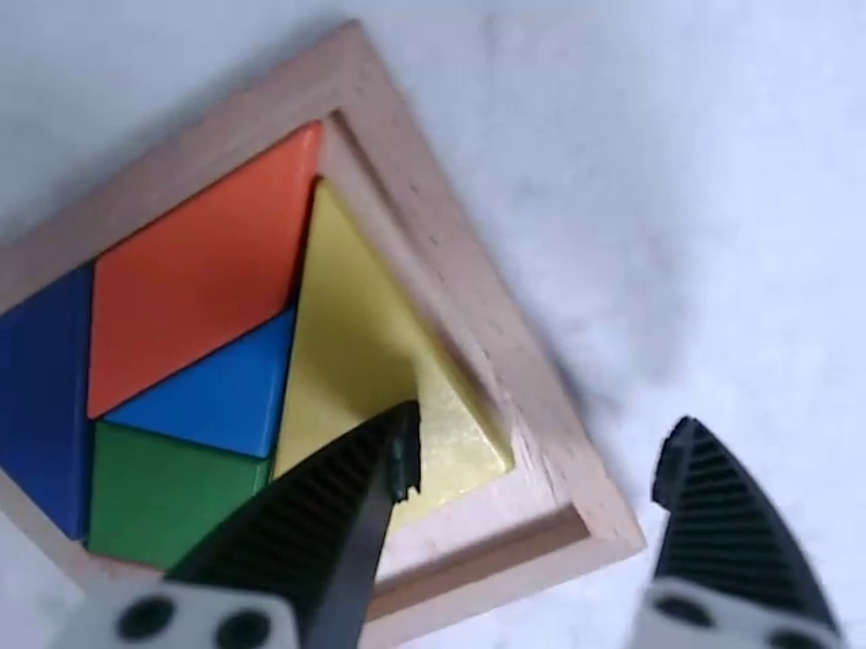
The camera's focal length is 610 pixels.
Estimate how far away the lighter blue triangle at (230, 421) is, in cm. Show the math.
True size ≈ 2.5 cm
Edges: (197, 362), (249, 454)
Size in pixels = √((249 - 197)² + (454 - 362)²) = 106 px
Depth = focal length × true size / size in pixels = 610 × 2.5 / 106 = 14.4 cm
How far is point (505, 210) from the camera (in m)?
0.118
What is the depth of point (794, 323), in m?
0.124
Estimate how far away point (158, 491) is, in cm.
14.7
